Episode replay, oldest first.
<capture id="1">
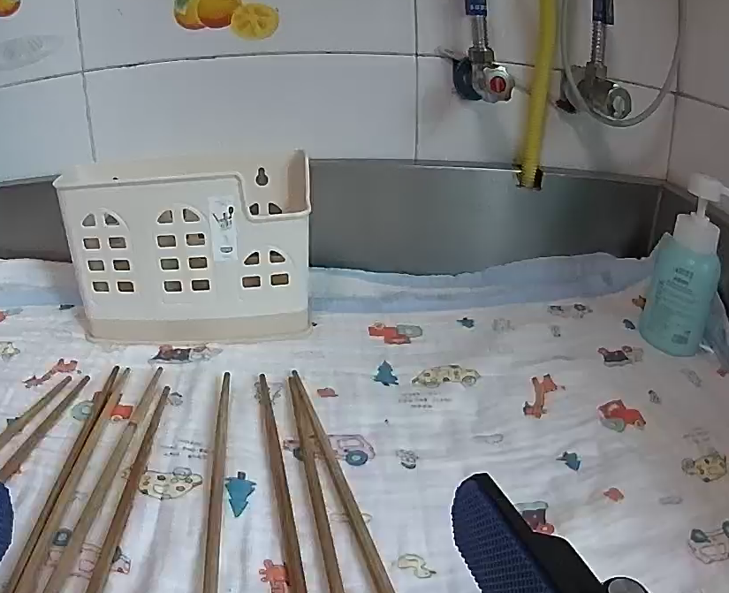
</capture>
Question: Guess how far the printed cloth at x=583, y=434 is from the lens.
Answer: 352 mm

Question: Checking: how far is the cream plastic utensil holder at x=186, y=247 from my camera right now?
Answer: 389 mm

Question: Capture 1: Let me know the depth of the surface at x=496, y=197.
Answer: 549 mm

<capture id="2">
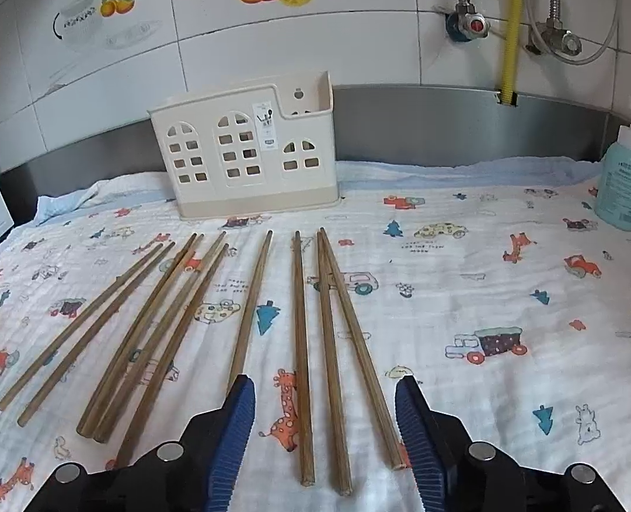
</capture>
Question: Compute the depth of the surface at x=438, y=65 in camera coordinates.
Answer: 421 mm

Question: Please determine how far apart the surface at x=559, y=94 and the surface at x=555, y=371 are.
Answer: 441 mm

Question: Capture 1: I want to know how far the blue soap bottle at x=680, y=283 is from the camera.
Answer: 436 mm

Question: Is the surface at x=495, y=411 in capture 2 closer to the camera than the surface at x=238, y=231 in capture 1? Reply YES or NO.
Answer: YES

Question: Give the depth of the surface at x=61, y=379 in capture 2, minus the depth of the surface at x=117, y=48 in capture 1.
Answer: -232 mm

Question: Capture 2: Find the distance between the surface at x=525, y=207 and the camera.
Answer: 353 mm

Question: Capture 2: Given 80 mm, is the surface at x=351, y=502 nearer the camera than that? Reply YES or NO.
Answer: NO

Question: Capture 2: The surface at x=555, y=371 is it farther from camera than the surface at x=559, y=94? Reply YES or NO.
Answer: NO

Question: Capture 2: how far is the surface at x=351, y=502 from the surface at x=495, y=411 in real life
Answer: 94 mm

